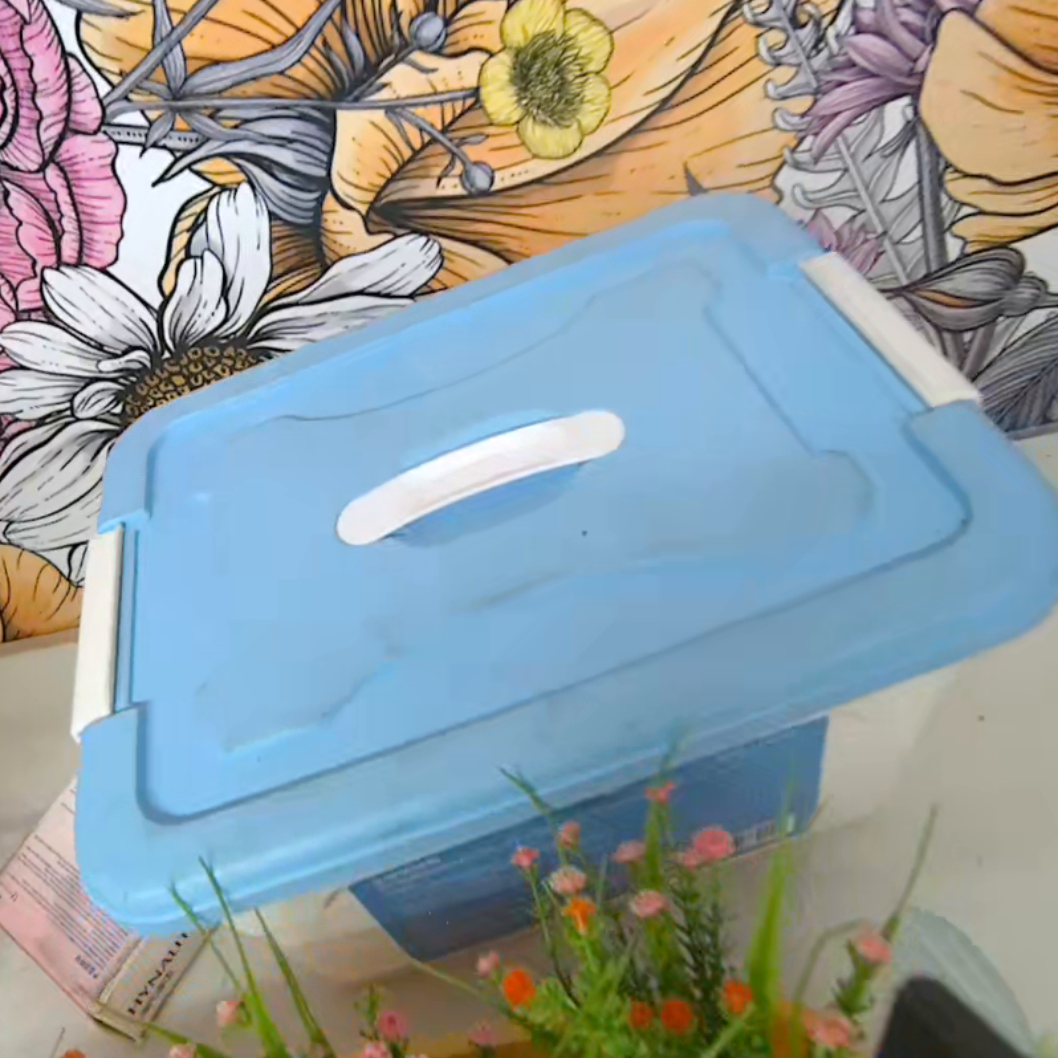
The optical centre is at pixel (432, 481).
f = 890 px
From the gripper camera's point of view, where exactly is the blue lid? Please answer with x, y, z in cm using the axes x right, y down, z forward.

[10.3, 0.5, 28.5]

